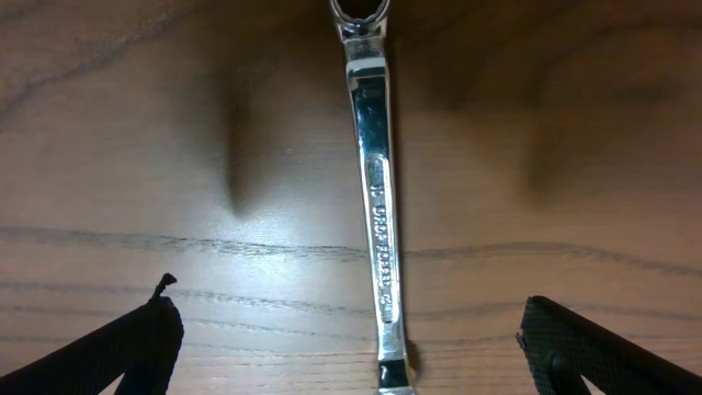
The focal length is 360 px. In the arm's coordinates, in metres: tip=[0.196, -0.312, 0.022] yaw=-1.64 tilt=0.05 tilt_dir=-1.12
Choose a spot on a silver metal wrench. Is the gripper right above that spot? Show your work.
Silver metal wrench: at (362, 32)
Spot straight below the gripper: (343, 255)
Offset right in the image ≈ 0.004 m
Offset up in the image ≈ 0.072 m
Image right, in the arm's axes = (cos(yaw), sin(yaw)) = (cos(-1.64), sin(-1.64)) = (-0.069, -0.998)
Image up, in the arm's axes = (-sin(yaw), cos(yaw)) = (0.998, -0.069)
Move = offset right · image right + offset up · image up = 0.004 · (-0.069, -0.998) + 0.072 · (0.998, -0.069) = (0.072, -0.009) m
Goal = tip + move = (0.196, -0.312) + (0.072, -0.009) = (0.268, -0.321) m
Length of the move = √(0.072² + (-0.009)²) = 0.073 m
Lined up (within 0.02 m)? 0.073 ≥ 0.02, so no
